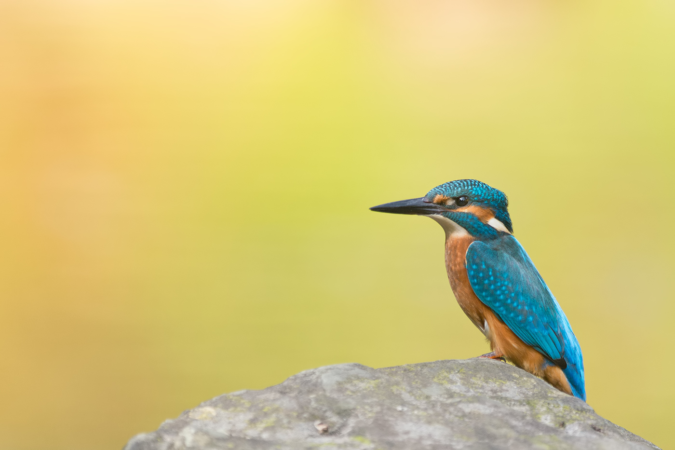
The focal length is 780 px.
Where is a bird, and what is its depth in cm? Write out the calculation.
Position in the image: (499, 283)
Edge pixels: (437, 185), (585, 401)
Apparent span = sqrt((585 - 437)^2 + (401 - 185)^2) = 262 px
Physical span ≈ 13.0 cm
Depth = focal length * physical span / apparent span = 780 * 13.0 / 262 = 38.7 cm
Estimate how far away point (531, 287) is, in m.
0.389
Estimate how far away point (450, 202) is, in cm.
39.7
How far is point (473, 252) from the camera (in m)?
0.390
